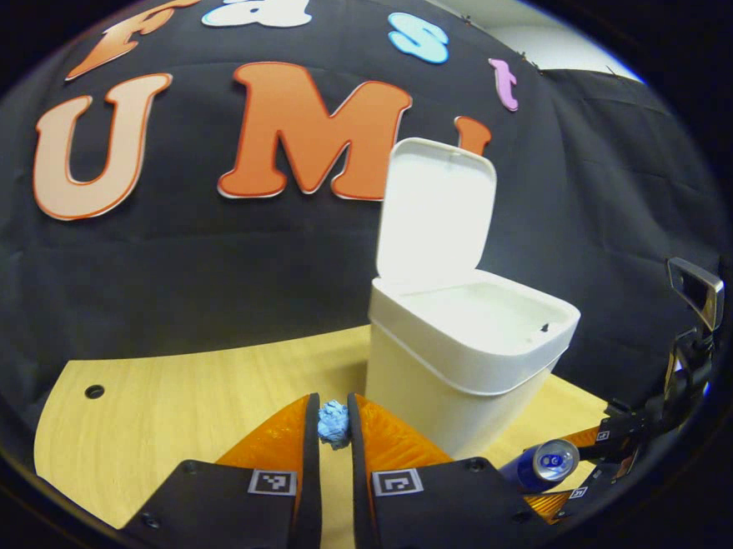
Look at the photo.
Input: How far are the point at x=295, y=445 and the white bin seen at x=464, y=353 from each other? A rough figure will do. Tell me briefly.
Output: Estimated: 14 cm.
Input: How big is the depth gap between the white bin seen at x=464, y=353 and the blue crumpled paper seen at x=333, y=423? A rough figure will do. Tell me briefly.
Output: About 8 cm.
Input: Pick the farther one: the point at x=297, y=120 or the point at x=460, y=113. Tell me briefly.
Output: I'd go with the point at x=460, y=113.
Input: In this image, is the point at x=133, y=363 over 18 cm away from the camera? (Y/N)
Output: Y.
Input: What is the distance between the camera and the point at x=295, y=445? A rough figure will do. Tell me briefly.
Output: It's about 7 cm away.
Input: What distance separates the blue crumpled paper seen at x=333, y=423 from the point at x=303, y=128? A rough figure will do. Tell me briefly.
Output: Just about 49 cm.
Input: How far is the point at x=434, y=237 from me, looking through this camera? A rough figure will do. Tell me briefly.
Output: About 33 cm from the camera.
Input: Depth estimate for the point at x=303, y=128, please. A rough figure will do. Tell me briefly.
Output: Maybe 40 cm.
